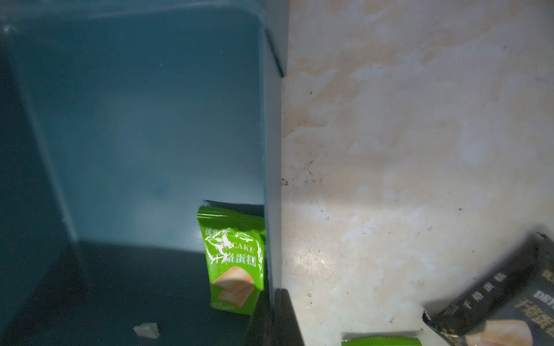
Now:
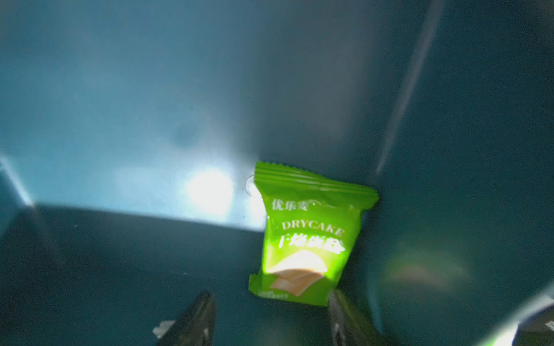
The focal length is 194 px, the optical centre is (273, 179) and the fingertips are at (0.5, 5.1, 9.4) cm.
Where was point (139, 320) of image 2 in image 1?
[129, 324]
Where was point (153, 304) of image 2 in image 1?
[141, 315]
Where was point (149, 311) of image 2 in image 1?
[137, 318]
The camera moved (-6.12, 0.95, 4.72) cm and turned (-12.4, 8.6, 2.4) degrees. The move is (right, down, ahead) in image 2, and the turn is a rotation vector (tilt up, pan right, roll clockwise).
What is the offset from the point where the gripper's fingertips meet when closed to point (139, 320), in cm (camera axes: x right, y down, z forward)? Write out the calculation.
In image 1: (129, 324)
Lens distortion: small, but non-square pixels can throw off triangulation
Estimated depth ≈ 11.1 cm
Right of the camera ≈ -7.7 cm
Down from the camera ≈ 7.6 cm
Offset = (right, down, depth) - fingertips = (-7.7, 7.6, 11.1) - (0.5, 5.1, 9.4) = (-8.2, 2.5, 1.7) cm
If I closed now, would that point be between the fingertips? no
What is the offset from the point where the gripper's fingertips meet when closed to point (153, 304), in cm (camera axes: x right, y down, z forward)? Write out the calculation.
In image 1: (141, 315)
Lens distortion: small, but non-square pixels can throw off triangulation
Estimated depth ≈ 11.9 cm
Right of the camera ≈ -7.4 cm
Down from the camera ≈ 7.2 cm
Offset = (right, down, depth) - fingertips = (-7.4, 7.2, 11.9) - (0.5, 5.1, 9.4) = (-7.9, 2.1, 2.5) cm
If I closed now, would that point be between the fingertips? no
